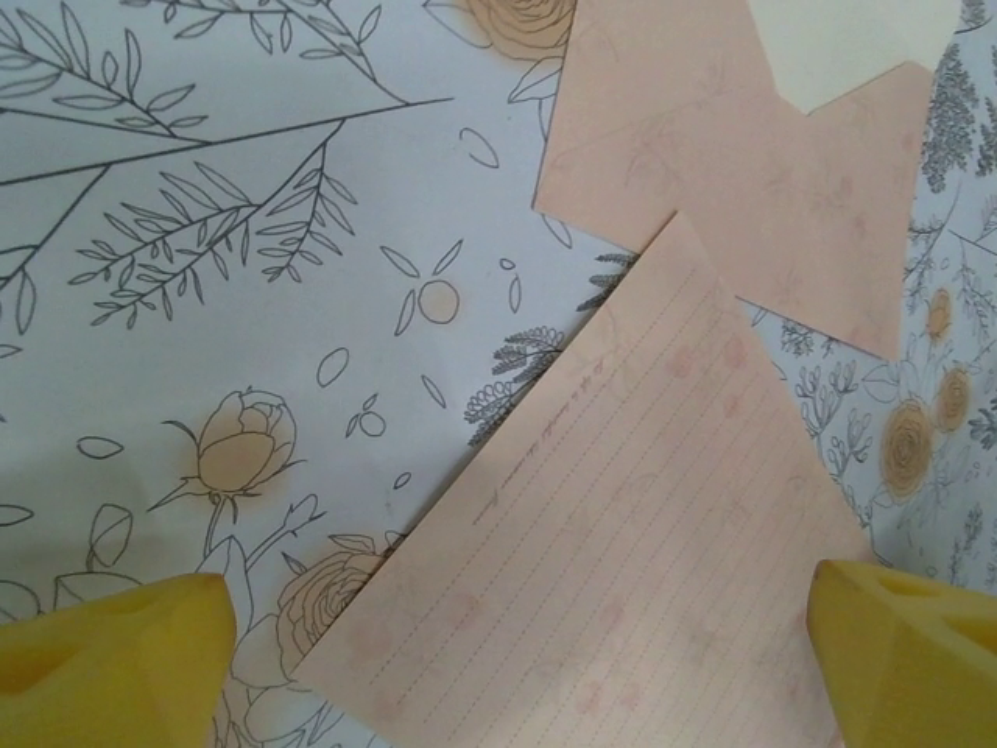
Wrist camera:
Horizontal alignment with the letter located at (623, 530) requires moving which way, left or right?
Right
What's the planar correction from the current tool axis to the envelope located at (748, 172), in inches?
Right: 2.7 inches / up: 1.9 inches
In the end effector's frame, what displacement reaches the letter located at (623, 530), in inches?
Right: 1.2 inches / down: 1.3 inches / forward: 2.2 inches
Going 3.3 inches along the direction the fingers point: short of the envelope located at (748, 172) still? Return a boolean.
True
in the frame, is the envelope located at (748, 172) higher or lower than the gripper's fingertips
Higher
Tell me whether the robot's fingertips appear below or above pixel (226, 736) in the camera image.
Above
